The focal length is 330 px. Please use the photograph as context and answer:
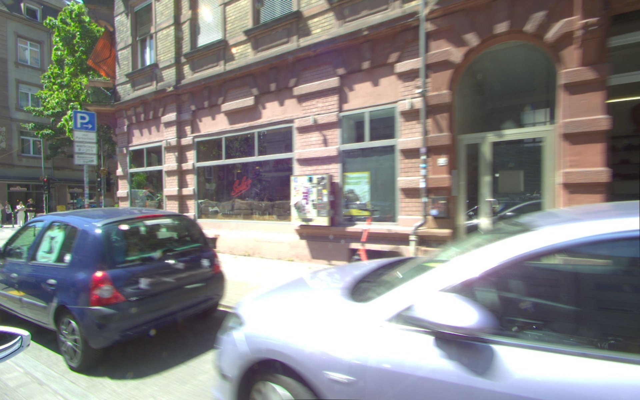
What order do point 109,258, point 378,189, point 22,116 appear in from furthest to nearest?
point 22,116
point 378,189
point 109,258

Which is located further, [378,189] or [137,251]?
[378,189]

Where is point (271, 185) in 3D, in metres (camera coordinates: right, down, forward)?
(-2.25, -0.90, 15.00)

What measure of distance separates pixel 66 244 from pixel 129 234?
553mm

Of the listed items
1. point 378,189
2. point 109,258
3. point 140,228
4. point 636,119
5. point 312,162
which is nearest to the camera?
point 109,258

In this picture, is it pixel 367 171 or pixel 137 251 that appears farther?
pixel 367 171

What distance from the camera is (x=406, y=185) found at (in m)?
5.95

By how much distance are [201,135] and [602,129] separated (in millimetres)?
10922

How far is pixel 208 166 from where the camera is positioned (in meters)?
9.08

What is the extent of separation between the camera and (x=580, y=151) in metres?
4.72

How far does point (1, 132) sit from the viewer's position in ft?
82.5

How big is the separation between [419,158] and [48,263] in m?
5.38

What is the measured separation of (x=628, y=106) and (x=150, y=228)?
450 inches

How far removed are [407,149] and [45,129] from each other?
88.6ft

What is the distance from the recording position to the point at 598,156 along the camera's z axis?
888 centimetres

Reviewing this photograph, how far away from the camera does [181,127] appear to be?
9.66 meters

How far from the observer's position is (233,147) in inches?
565

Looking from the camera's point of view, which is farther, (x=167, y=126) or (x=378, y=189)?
(x=167, y=126)

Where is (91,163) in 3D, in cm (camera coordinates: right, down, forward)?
(-537, -96, 768)

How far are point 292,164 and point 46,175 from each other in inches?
986

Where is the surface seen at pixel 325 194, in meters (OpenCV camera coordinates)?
(0.12, -0.25, 7.03)

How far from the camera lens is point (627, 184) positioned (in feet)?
24.1

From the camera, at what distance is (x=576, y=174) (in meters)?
4.64
